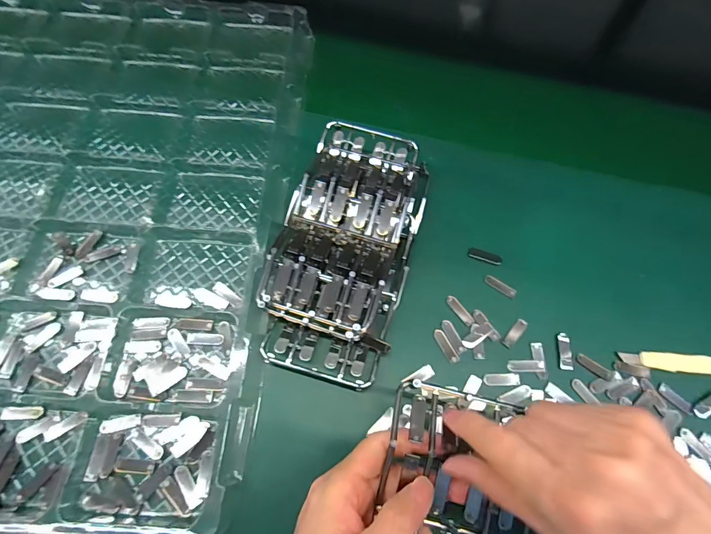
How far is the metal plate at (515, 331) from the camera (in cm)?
30.5
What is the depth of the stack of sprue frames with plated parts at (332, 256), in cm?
30.8
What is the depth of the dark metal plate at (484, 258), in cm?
33.2
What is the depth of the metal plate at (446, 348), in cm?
30.0
